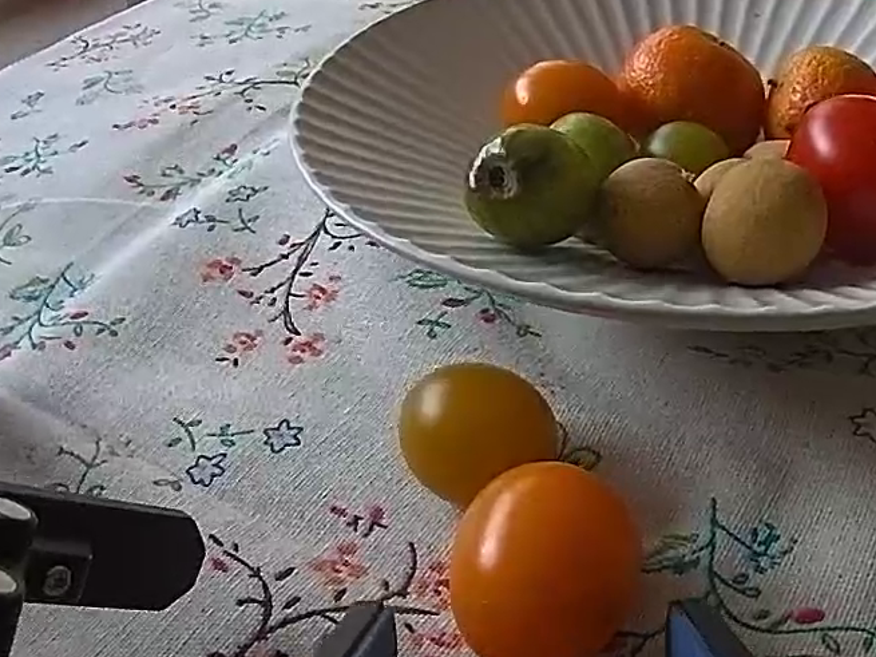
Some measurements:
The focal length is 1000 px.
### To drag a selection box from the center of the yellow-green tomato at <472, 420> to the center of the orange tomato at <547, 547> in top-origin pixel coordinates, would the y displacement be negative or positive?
positive

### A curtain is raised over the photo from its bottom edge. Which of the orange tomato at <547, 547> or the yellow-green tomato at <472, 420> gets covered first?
the orange tomato

